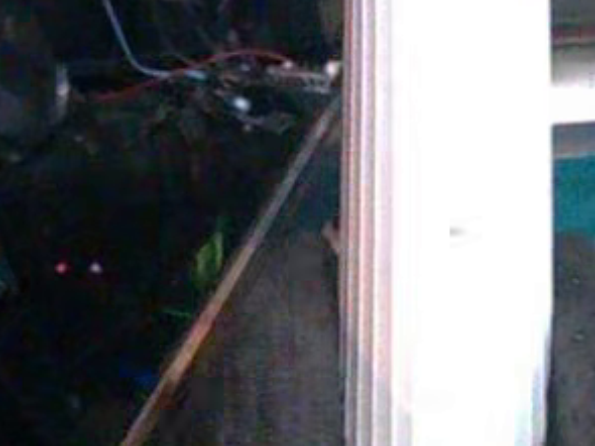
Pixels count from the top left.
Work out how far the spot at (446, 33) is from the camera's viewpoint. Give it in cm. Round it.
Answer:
8cm from the camera.
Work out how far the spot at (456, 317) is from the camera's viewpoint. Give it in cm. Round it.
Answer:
7cm from the camera.
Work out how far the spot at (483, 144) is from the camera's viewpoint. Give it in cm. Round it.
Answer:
7cm from the camera.
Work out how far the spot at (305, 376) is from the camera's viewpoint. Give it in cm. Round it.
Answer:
7cm from the camera.
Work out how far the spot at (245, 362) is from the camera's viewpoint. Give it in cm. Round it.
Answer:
7cm from the camera.
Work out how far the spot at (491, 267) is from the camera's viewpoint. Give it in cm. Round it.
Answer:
7cm from the camera.
